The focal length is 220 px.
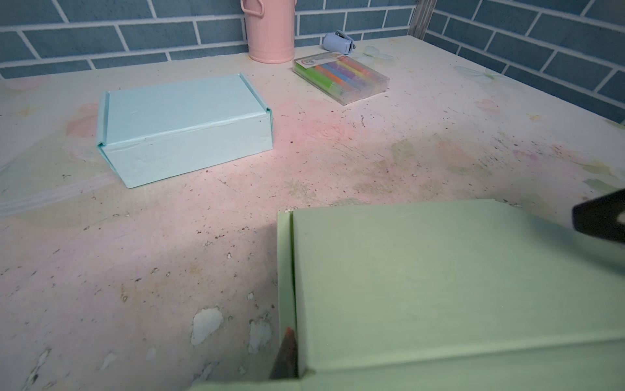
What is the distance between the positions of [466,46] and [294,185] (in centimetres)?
65.3

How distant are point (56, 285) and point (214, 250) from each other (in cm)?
10.8

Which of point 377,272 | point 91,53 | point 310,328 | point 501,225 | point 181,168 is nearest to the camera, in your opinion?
point 310,328

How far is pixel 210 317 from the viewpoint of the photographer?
0.147 metres

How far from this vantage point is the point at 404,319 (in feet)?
0.241

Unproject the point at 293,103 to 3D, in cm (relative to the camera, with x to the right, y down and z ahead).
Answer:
(-1.7, -15.5, 33.2)

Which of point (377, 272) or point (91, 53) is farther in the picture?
point (91, 53)

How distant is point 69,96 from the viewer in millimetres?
317

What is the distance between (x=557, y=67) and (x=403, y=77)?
1.027 feet

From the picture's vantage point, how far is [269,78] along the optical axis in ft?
1.253

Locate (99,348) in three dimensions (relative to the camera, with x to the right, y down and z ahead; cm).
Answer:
(-12.5, 7.6, 13.3)

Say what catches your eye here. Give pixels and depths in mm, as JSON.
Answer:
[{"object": "green box", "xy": [440, 287], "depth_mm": 88}, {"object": "closed light blue box", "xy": [182, 128], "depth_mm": 202}]

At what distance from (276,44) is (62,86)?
341 mm

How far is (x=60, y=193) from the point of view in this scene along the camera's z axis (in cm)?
20.6

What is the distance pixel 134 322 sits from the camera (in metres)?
0.143

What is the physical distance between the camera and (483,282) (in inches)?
3.58

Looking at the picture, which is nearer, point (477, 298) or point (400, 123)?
point (477, 298)

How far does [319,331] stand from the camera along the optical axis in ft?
0.226
